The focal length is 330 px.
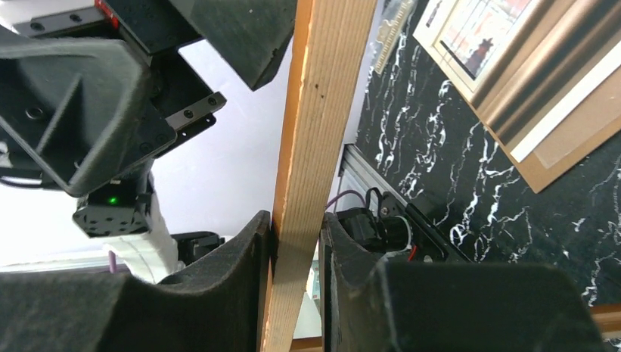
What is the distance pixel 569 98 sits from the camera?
330mm

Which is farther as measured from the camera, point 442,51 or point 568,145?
point 442,51

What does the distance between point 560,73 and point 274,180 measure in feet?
2.015

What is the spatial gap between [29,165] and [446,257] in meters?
0.520

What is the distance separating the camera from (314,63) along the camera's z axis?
0.082m

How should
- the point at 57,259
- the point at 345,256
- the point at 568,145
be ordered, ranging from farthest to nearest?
the point at 57,259
the point at 568,145
the point at 345,256

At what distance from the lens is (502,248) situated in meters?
0.416

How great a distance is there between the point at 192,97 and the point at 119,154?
0.301 ft

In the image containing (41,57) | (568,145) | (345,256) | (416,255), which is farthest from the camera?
(416,255)

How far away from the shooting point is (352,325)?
51mm

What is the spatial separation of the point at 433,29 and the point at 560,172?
0.985 feet

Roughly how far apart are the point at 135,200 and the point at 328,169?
0.788 feet

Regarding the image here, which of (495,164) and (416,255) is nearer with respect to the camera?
(495,164)

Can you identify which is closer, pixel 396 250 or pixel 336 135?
pixel 336 135

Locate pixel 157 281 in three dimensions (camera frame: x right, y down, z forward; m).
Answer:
(-0.206, 0.142, 0.439)

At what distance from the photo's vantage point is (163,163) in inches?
28.37

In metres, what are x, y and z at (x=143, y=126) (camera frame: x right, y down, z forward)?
(-0.089, -0.027, 0.174)

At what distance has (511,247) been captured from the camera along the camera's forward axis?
40.3cm

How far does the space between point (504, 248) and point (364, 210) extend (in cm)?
21.6

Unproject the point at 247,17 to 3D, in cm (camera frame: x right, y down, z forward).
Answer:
(-3.6, -9.1, 18.9)

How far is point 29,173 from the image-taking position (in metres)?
0.241

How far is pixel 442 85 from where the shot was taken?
1.686 feet

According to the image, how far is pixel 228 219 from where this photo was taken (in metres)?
0.842
